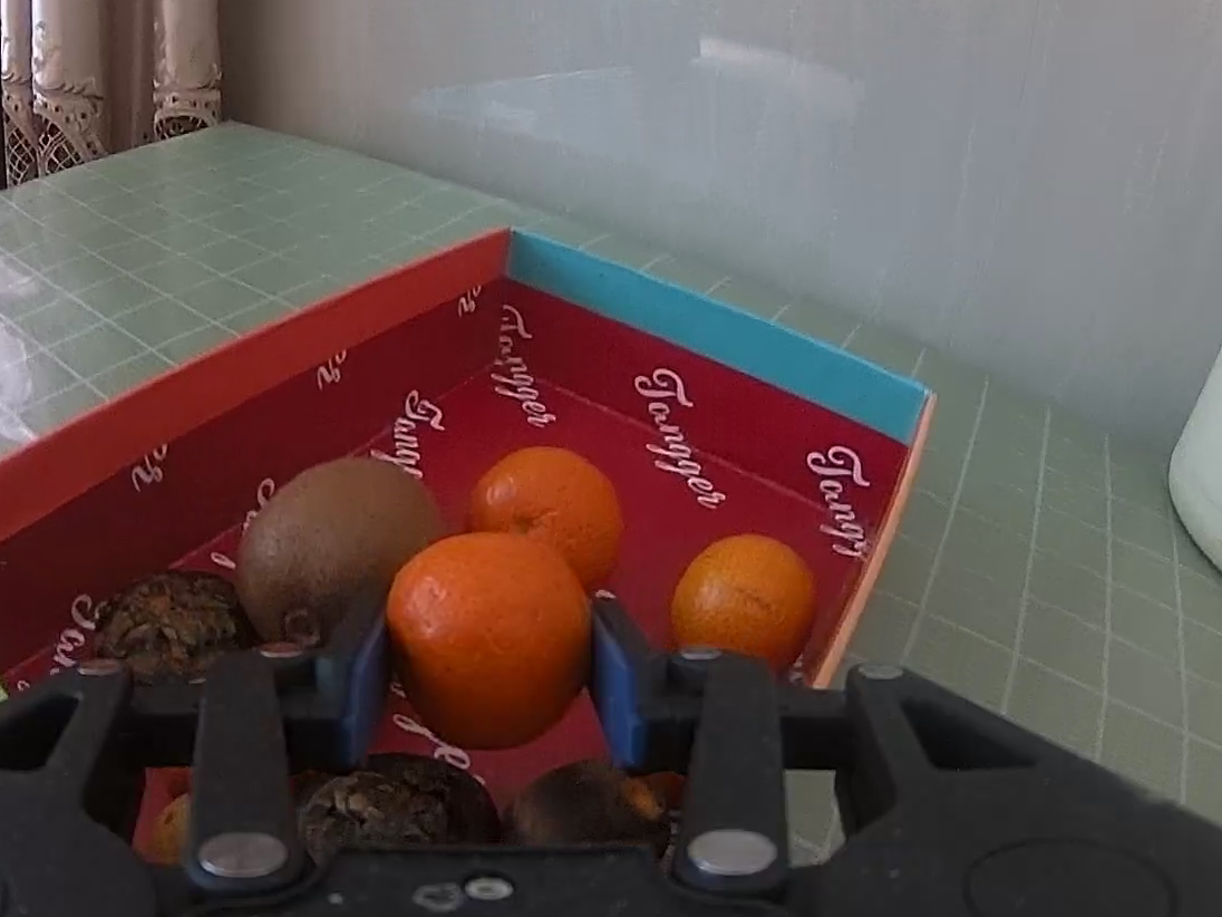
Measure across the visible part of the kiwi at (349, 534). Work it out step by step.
Real span ~ 5.2 cm
Endpoints: (240, 604), (424, 487)
Apparent span = sqrt((424 - 240)**2 + (604 - 487)**2) = 218 px
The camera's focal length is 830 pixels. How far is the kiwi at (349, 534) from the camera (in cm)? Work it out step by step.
Distance = focal length * real span / apparent span = 830 * 5.2 / 218 = 19.8 cm
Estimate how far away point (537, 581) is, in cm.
11.9
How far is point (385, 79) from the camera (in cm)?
57.9
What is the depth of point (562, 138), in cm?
51.3
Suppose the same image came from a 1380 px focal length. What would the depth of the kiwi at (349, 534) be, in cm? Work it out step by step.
Distance = focal length * real span / apparent span = 1380 * 5.2 / 218 = 32.9 cm
